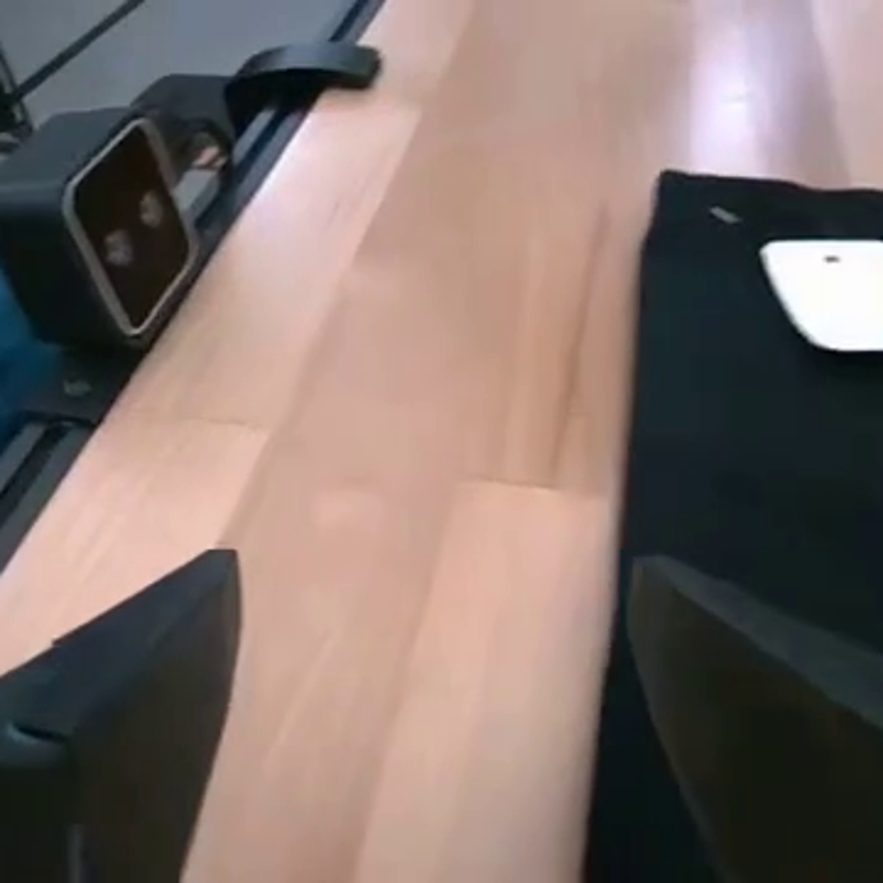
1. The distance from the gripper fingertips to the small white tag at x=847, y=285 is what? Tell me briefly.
Estimated at 15 cm.
